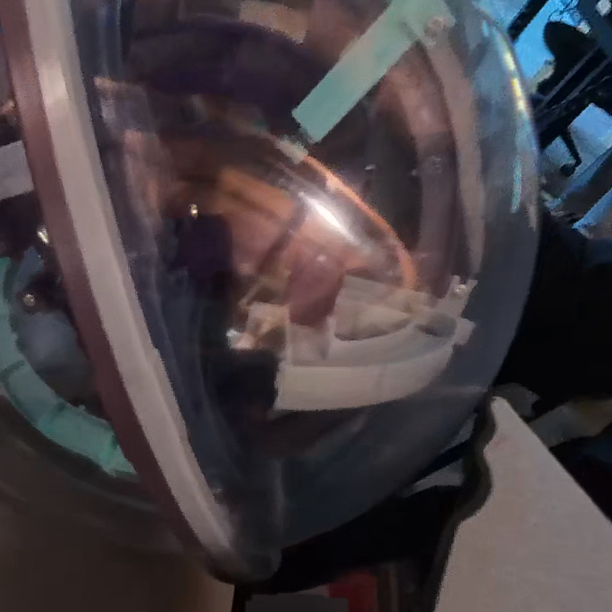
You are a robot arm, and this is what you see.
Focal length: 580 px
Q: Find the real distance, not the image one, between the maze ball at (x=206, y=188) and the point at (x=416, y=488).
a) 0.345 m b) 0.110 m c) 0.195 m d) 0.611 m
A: c) 0.195 m
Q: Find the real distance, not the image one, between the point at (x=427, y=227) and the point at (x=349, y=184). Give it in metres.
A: 0.016 m.
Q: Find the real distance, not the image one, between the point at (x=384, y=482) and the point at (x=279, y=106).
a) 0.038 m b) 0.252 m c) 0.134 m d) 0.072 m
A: d) 0.072 m
